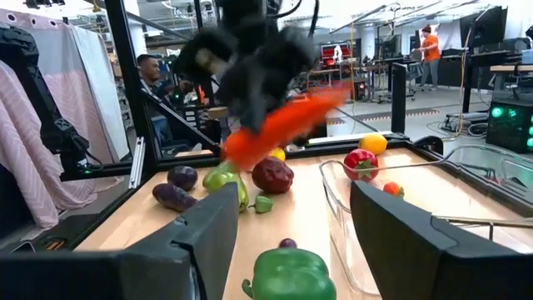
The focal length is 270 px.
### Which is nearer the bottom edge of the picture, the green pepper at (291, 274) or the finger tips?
the green pepper at (291, 274)

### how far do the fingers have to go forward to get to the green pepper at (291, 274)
approximately 91 millimeters

